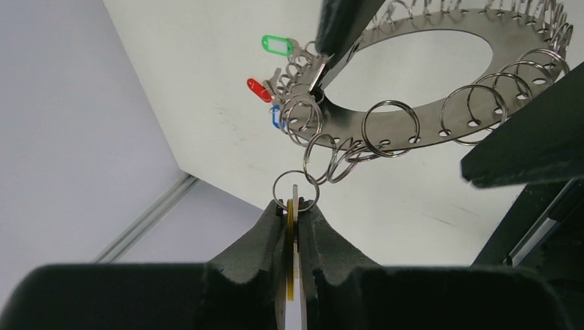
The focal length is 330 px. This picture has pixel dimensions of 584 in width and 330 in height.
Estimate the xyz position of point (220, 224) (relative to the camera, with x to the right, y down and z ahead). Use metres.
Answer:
(-0.171, 0.142, 0.785)

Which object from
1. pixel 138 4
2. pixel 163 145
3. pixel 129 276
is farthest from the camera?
pixel 163 145

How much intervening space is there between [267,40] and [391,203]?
0.976 feet

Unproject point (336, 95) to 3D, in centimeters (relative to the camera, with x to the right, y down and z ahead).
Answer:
(5.7, -9.0, 42.1)

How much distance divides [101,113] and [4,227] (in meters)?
0.25

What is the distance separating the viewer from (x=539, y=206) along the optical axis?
0.37 m

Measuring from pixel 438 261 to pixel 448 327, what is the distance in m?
0.57

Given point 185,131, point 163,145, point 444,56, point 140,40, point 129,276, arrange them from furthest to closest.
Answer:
point 163,145, point 185,131, point 140,40, point 444,56, point 129,276

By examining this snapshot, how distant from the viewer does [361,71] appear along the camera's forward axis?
376 mm

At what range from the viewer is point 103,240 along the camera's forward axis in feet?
2.35

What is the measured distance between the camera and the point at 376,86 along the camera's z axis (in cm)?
37.8

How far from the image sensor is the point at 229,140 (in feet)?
2.09

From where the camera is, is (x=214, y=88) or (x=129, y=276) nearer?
(x=129, y=276)

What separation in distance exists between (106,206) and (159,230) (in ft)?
0.43

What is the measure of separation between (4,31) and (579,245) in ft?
2.62

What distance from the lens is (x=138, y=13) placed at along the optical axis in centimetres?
53.8

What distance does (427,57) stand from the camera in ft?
1.06

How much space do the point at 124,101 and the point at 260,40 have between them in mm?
383

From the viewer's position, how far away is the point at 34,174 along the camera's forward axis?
567 mm

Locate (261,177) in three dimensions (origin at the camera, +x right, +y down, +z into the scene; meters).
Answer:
(-0.061, 0.024, 0.666)

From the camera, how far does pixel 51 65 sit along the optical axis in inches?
21.25

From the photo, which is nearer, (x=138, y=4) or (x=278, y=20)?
(x=278, y=20)
